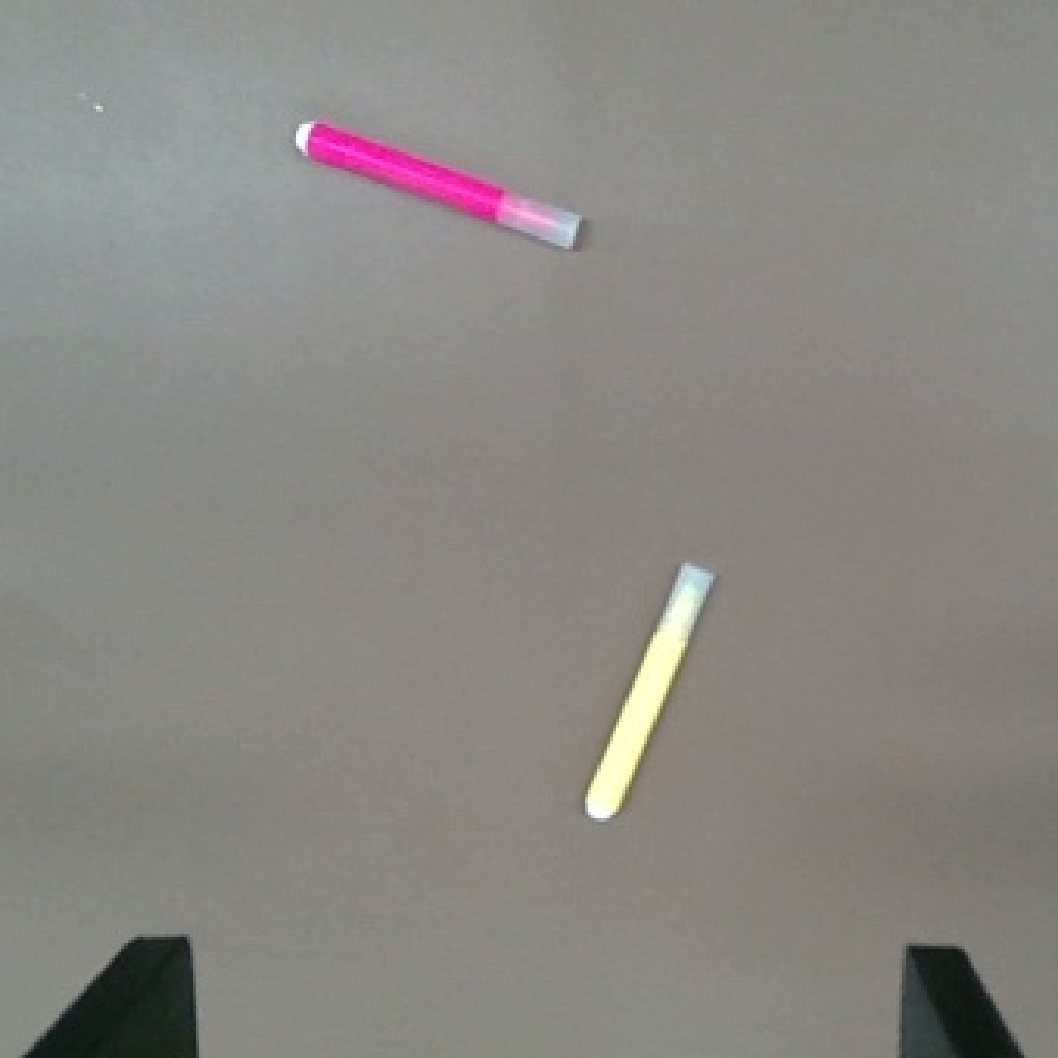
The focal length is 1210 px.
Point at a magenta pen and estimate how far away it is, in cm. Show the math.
Pixel: (443, 185)
Endpoints: (295, 132), (580, 234)
Span in pixels = √((580 - 295)² + (234 - 132)²) = 303 px
Physical span ≈ 13.8 cm
Depth = focal length · physical span / span in pixels = 1210 · 13.8 / 303 = 55.1 cm
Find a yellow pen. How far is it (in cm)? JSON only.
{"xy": [651, 692], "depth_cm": 57.8}
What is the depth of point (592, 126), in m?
0.546
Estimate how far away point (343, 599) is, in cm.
58.2
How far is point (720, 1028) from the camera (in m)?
0.602
